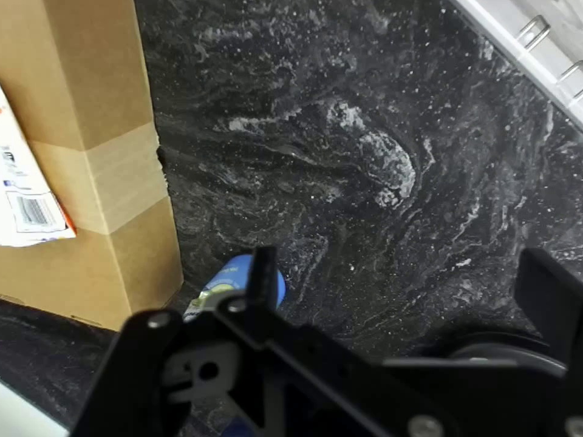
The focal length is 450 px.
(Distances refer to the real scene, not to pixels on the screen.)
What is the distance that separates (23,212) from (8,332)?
31.4 centimetres

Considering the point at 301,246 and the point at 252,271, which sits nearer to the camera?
the point at 252,271

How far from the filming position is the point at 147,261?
0.433 metres

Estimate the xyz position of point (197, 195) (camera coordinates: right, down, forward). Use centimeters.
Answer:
(-8.9, -2.2, 42.9)

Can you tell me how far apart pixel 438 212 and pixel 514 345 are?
0.134m

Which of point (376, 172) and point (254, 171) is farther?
point (254, 171)

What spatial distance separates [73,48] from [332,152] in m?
0.195

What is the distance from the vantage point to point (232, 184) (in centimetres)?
40.7

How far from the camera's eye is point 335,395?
78 mm

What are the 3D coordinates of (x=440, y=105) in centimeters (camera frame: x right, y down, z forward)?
(10.5, -7.9, 30.7)

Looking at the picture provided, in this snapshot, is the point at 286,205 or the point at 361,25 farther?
the point at 286,205

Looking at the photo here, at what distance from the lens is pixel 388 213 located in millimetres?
365

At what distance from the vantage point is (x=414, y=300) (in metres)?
0.400

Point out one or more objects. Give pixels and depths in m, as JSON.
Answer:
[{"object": "can", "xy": [237, 274], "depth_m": 0.422}]

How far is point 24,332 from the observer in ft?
1.995

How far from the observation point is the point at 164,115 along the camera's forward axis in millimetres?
393

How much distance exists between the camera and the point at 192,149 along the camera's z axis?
1.320 ft
